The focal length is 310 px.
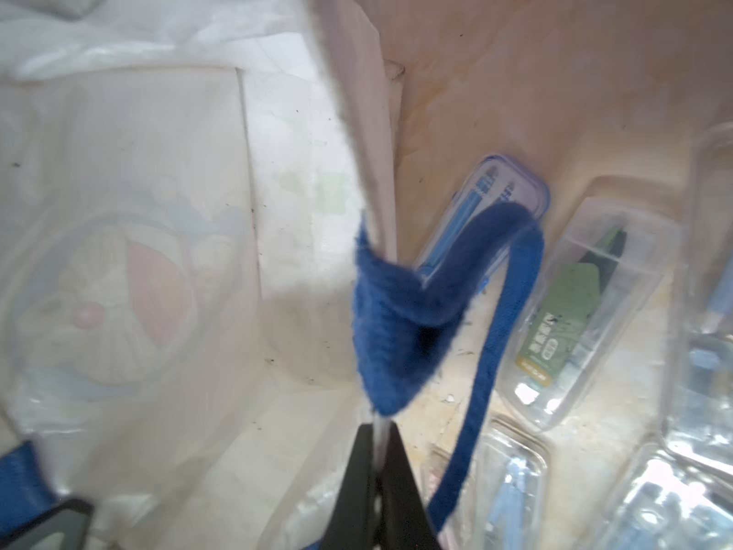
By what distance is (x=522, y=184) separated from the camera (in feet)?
0.63

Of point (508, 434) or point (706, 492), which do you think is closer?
point (706, 492)

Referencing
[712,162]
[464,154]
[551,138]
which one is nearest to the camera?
[712,162]

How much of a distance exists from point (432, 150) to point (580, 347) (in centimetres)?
15.9

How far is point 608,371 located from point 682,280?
2.21 inches

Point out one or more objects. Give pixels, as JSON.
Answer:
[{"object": "blue handle", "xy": [512, 266]}]

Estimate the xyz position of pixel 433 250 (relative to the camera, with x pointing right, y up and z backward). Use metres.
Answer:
(0.054, 0.018, -0.249)

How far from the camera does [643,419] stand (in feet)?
0.53

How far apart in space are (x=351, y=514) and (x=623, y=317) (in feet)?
0.57

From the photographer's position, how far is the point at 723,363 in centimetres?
13.9

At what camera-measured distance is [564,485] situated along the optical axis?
0.646ft

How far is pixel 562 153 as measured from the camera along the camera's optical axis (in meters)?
0.17

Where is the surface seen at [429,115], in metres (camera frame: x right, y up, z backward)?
(0.048, 0.114, -0.235)

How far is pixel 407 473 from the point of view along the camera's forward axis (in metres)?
0.07

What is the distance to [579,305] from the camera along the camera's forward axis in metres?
0.18

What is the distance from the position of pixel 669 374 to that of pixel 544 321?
5.9 cm

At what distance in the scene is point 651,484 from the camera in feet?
0.54

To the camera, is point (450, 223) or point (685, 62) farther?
point (450, 223)
